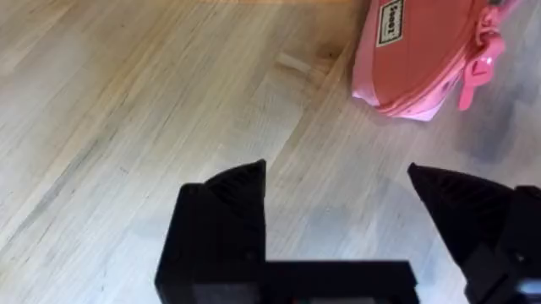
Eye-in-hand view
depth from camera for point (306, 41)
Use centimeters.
28.1 centimeters

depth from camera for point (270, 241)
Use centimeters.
23.9 centimeters

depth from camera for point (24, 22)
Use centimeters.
27.3 centimeters

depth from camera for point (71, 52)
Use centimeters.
26.8 centimeters

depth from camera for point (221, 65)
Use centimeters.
27.2 centimeters

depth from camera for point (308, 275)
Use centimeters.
9.0 centimeters

